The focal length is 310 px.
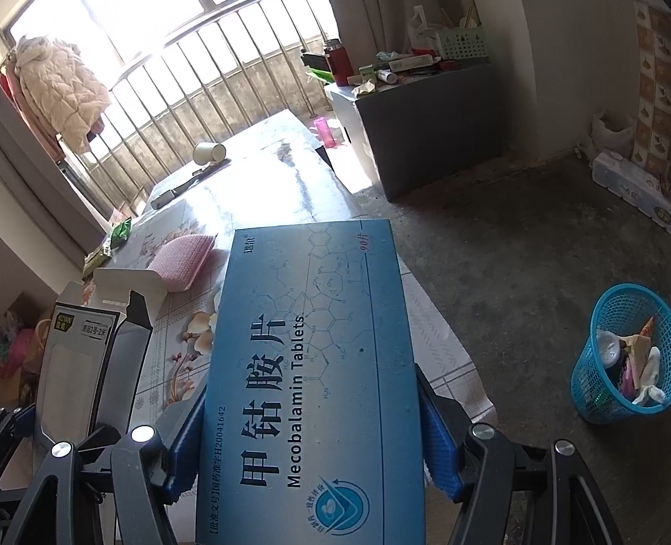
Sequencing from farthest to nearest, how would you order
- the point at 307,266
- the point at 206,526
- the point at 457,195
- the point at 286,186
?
the point at 457,195
the point at 286,186
the point at 307,266
the point at 206,526

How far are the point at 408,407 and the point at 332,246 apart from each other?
0.220 feet

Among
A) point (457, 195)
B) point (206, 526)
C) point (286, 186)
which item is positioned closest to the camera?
point (206, 526)

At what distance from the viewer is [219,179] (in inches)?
21.59

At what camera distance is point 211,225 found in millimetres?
427

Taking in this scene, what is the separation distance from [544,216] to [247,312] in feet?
3.387

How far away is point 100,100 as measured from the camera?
123.7cm

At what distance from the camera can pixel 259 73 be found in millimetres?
1760

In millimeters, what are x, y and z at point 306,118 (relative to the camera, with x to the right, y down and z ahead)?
(-197, -1175, 2107)

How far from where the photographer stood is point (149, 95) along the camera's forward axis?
1.585 m

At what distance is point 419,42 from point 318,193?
0.981 metres

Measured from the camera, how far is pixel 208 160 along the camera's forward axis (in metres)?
0.761

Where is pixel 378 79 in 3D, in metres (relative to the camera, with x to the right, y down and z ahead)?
(0.154, -0.645, 0.870)

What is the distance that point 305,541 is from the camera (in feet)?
0.188

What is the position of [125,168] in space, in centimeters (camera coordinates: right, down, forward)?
(-161.5, -85.2, 188.4)

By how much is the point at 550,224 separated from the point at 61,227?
6.310 ft

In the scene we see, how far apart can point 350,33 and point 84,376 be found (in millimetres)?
1262

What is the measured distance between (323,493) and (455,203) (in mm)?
1048

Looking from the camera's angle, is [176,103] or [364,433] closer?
[364,433]

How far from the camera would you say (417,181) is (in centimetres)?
107.5

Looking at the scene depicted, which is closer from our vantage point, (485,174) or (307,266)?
(307,266)

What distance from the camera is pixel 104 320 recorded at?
13.6 centimetres

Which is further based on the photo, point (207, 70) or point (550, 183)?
point (207, 70)
